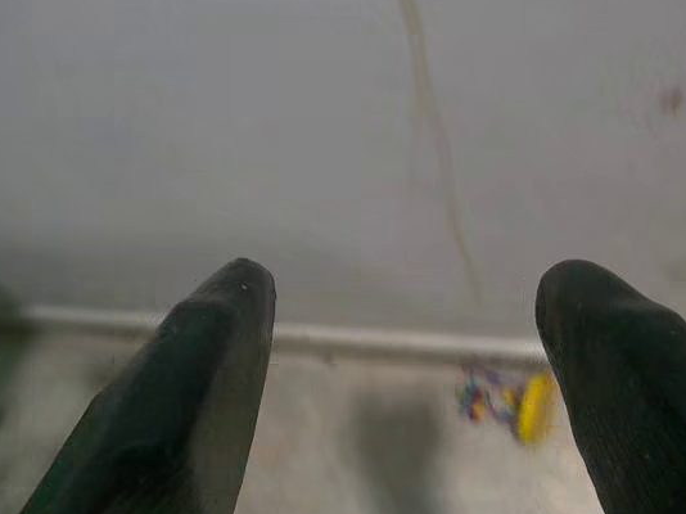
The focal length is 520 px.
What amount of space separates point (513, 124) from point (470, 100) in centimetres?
3.2

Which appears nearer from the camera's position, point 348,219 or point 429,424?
point 348,219

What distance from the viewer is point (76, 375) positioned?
0.938m

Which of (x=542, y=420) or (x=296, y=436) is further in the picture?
(x=296, y=436)

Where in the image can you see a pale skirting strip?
(374, 339)

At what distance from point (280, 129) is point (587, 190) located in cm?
21.6

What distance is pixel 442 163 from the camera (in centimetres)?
35.3

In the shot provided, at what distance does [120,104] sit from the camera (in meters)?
0.353

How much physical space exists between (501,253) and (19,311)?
2.826 ft

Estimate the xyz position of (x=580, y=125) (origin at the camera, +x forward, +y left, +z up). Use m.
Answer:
(0.301, -0.141, 0.078)

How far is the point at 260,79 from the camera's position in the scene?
308 millimetres

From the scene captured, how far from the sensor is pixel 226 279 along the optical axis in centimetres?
9.1

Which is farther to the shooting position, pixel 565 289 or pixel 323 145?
pixel 323 145

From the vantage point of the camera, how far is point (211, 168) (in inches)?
16.02

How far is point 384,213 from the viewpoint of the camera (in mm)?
422

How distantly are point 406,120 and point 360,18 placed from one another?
0.077 meters

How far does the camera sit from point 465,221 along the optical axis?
41.4 cm

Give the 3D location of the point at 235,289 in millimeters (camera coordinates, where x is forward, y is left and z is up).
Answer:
(84, 17, -5)
